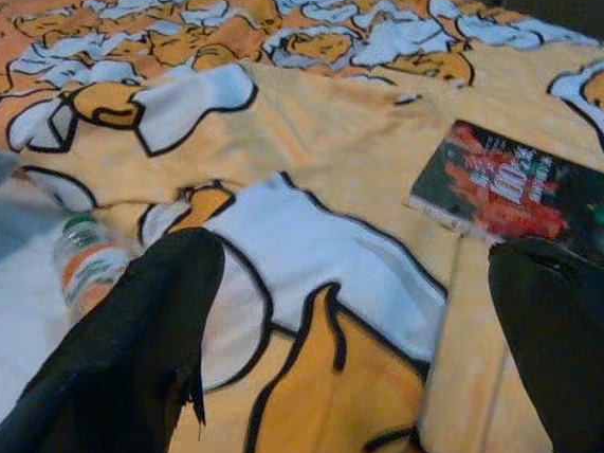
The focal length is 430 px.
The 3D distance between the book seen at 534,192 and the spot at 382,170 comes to twelve centimetres.
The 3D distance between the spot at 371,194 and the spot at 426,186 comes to four centimetres.
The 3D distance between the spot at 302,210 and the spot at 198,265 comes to twenty centimetres.
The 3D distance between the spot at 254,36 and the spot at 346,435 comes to sixty-five centimetres.
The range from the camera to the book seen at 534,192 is thirty-three centimetres.
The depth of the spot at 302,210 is twenty-nine centimetres.
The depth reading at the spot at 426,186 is thirty-two centimetres.
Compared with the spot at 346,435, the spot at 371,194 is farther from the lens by ten centimetres.
